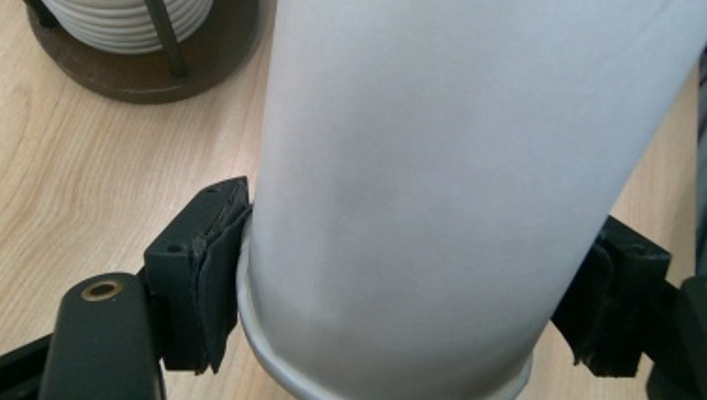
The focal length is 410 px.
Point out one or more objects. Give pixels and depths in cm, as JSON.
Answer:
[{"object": "cup", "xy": [431, 180], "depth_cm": 4.5}]

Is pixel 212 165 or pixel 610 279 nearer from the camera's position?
pixel 610 279

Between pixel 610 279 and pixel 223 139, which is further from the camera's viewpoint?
pixel 223 139

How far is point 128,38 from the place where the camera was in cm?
17.4

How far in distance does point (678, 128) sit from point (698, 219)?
0.06 meters

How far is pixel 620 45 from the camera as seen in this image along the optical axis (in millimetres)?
39

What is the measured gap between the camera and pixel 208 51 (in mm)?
194

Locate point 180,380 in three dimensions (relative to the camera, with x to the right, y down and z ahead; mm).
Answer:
(-71, 74, 163)

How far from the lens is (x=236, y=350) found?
0.558ft

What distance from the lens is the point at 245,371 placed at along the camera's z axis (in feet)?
0.55

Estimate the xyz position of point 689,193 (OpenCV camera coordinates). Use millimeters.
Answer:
(189, -4, 233)

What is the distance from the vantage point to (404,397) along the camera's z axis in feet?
0.19

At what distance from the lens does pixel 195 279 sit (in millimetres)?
61

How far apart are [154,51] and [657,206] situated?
10.76 inches

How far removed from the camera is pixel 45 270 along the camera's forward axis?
16.6cm

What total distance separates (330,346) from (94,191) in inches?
6.57

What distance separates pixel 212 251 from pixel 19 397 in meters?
0.03

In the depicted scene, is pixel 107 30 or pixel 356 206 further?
pixel 107 30
